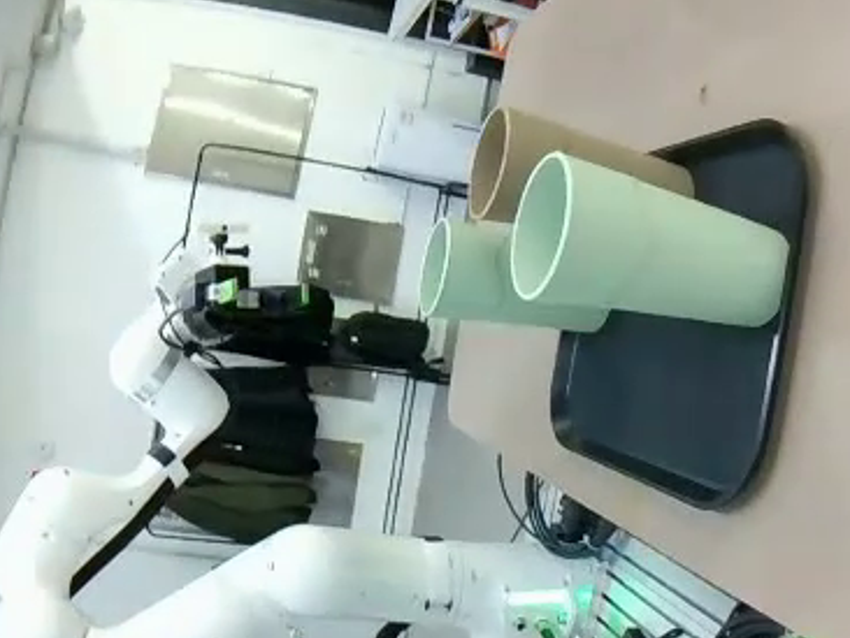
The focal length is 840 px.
If this photo were rotated 180 degrees, which would then sit nearer the top edge, the mint cup @ 602,240 or the brown cup @ 514,138?
The mint cup.
Would the tray @ 670,402 get closer to the centre if the camera's view shifted left?
No.
If this photo were rotated 180 degrees, which would then sit nearer the top edge, the mint cup @ 602,240 or the brown cup @ 514,138?
The mint cup.
